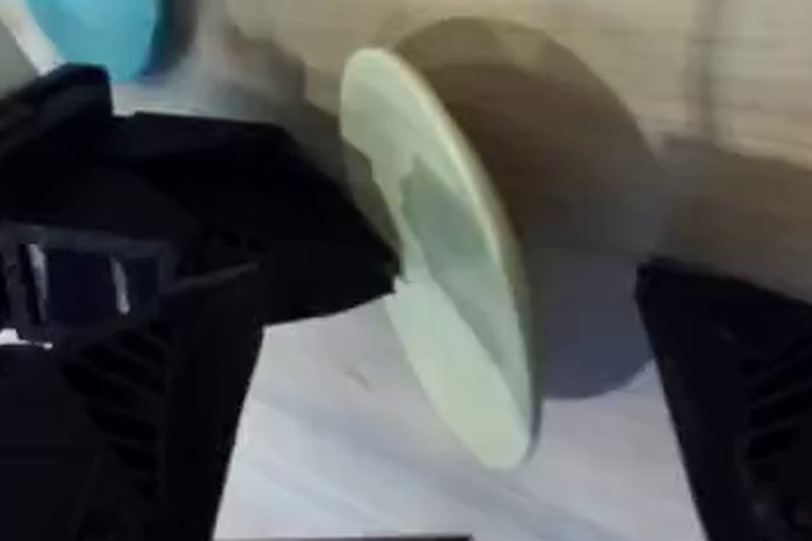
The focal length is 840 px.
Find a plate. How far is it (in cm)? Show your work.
Pixel: (448, 270)
Edges: (390, 51), (503, 467)
Apparent span = √((503 - 390)² + (467 - 51)²) = 431 px
Real span ≈ 10.7 cm
Distance = focal length × real span / apparent span = 840 × 10.7 / 431 = 20.9 cm
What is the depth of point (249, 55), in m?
0.283
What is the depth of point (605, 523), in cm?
25.7
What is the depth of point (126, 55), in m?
0.319
